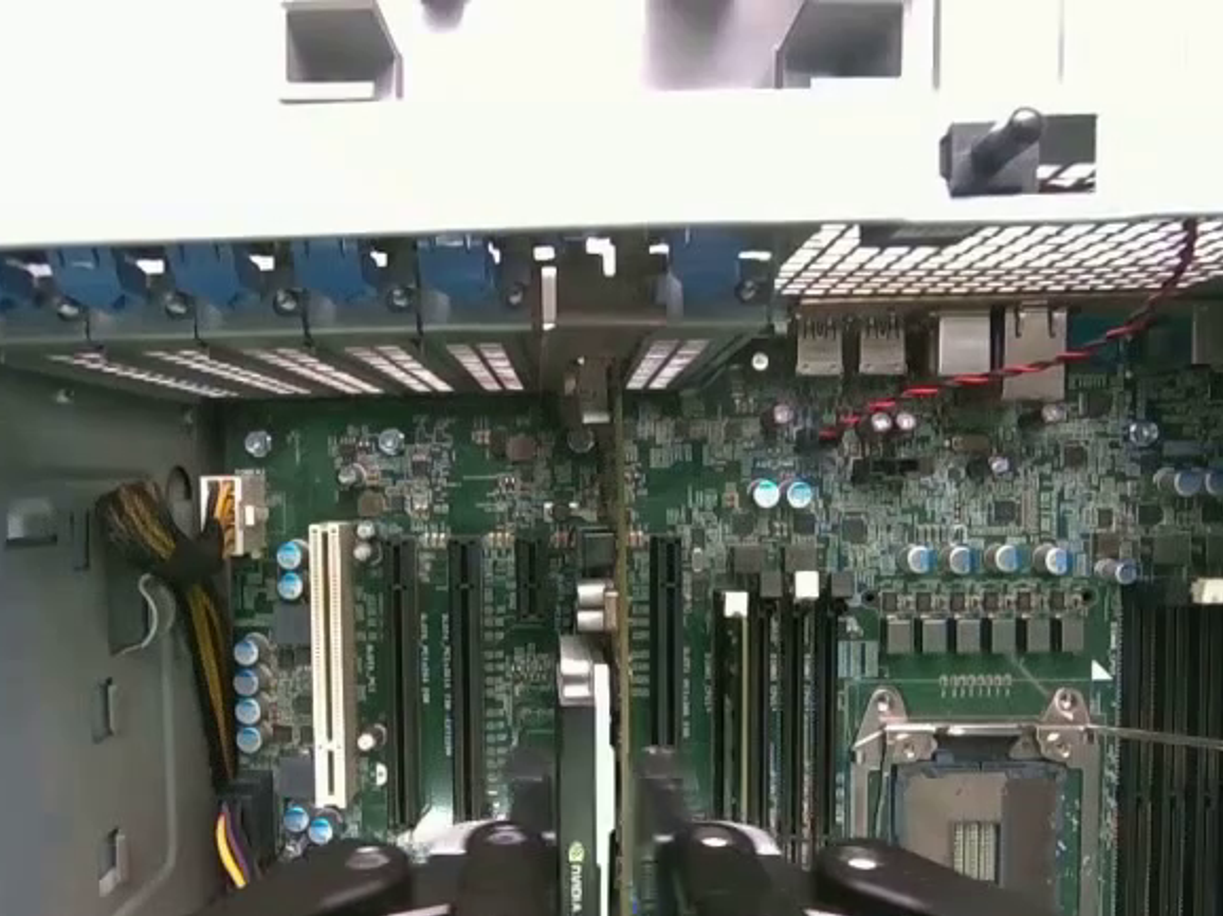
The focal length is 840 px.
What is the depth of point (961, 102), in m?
0.105
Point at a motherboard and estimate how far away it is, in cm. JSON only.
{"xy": [874, 601], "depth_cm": 25.5}
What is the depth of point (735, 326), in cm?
14.7
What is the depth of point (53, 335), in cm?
15.1
